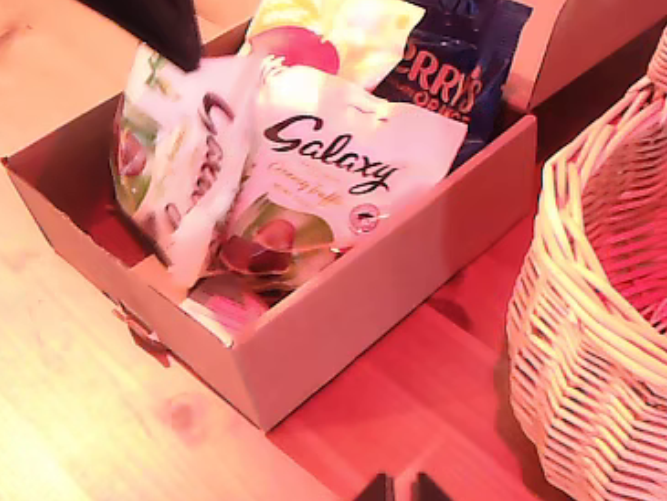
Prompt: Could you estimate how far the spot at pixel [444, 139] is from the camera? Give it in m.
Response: ~0.405 m

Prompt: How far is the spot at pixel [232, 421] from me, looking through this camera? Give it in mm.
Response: ~393 mm

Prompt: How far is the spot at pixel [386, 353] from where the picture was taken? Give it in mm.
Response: ~408 mm

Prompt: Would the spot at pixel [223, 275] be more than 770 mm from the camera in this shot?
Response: No

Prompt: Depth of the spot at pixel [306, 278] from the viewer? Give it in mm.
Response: ~393 mm

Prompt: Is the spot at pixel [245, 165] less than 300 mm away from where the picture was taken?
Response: No

